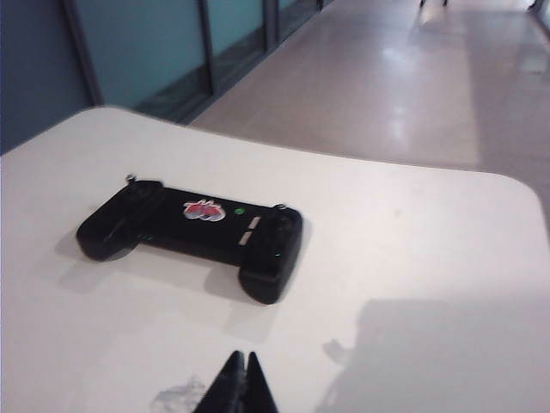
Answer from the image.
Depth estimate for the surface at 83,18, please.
Its depth is about 1493 mm.

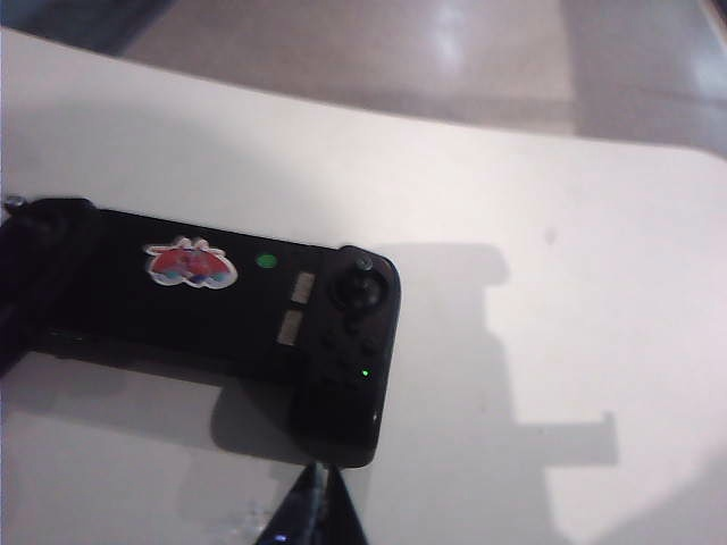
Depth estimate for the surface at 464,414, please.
Its depth is about 263 mm.

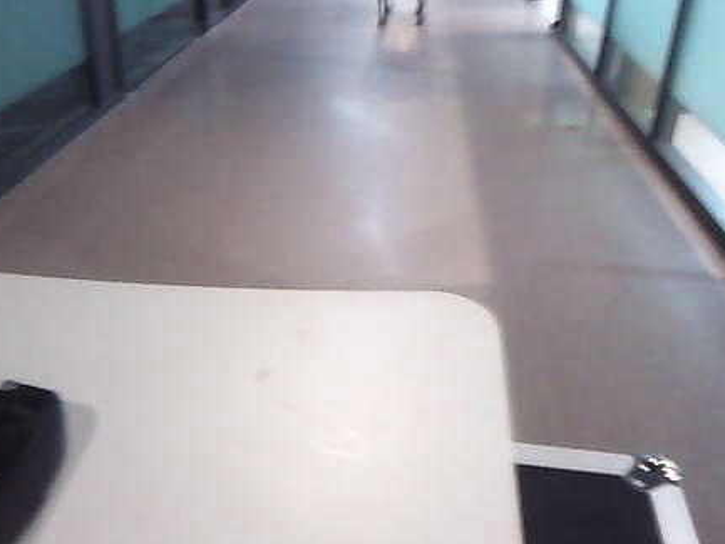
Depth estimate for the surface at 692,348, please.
Its depth is about 1903 mm.

